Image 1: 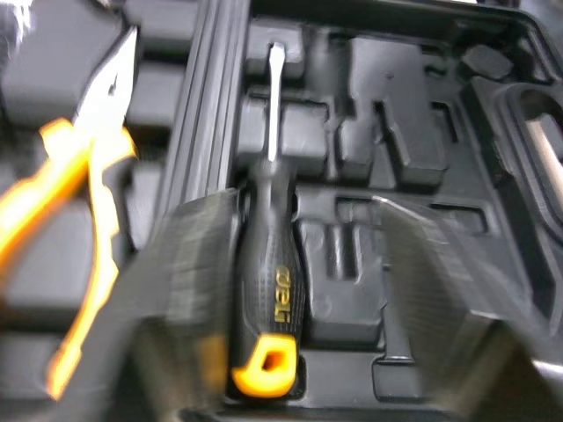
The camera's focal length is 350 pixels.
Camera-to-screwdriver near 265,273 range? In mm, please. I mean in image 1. 98 mm
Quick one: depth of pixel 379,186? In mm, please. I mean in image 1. 140 mm
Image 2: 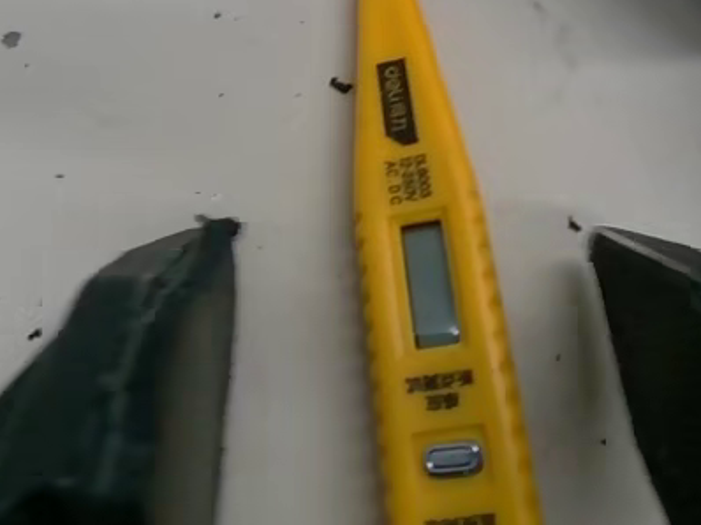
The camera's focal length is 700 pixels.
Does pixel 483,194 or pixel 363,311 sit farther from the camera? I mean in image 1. pixel 483,194
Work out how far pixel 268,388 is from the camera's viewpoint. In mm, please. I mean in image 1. 86 mm
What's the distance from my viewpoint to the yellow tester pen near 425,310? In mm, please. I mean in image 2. 93 mm
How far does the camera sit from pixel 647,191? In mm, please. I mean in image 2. 112 mm
